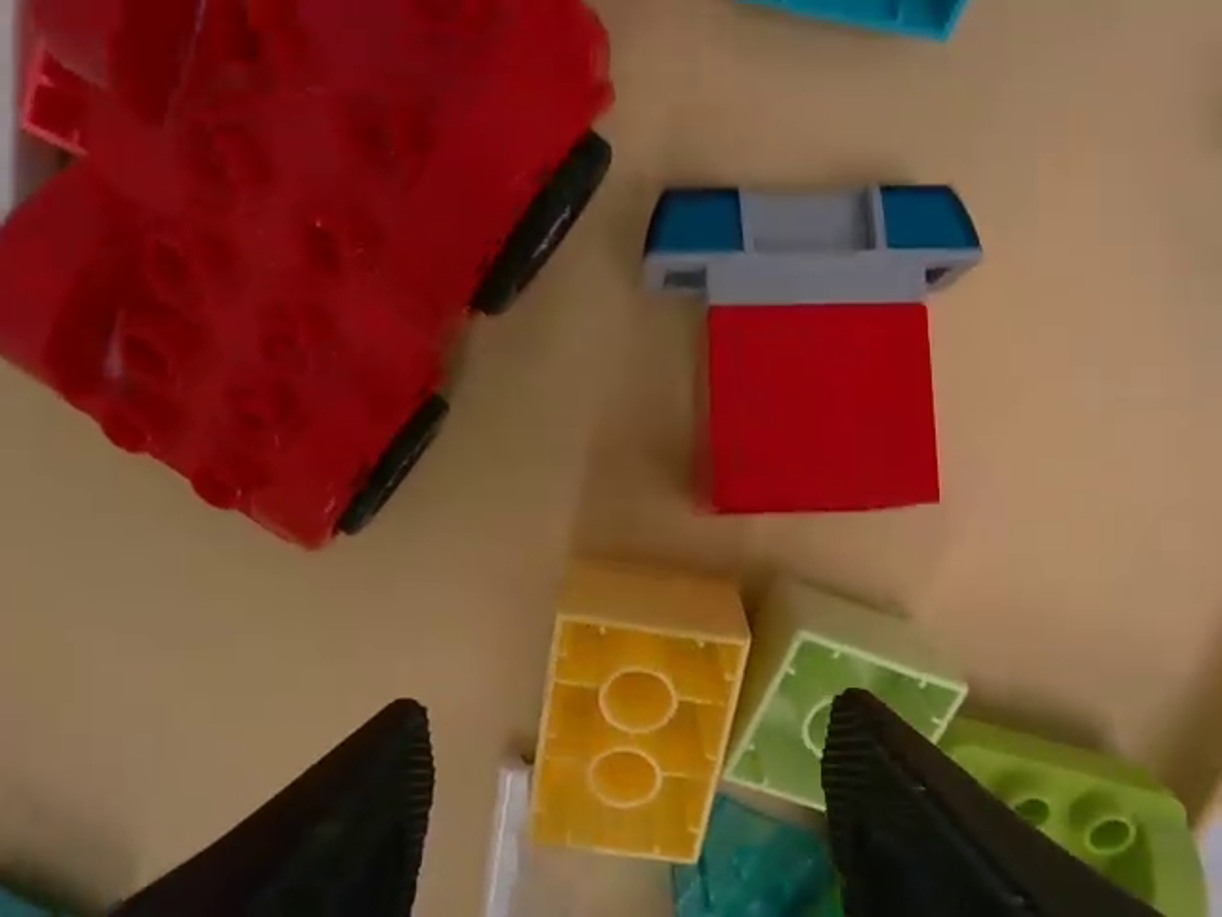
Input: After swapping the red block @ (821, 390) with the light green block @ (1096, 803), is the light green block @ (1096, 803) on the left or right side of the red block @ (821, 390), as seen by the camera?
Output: left
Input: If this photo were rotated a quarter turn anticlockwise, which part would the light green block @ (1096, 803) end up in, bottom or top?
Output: top
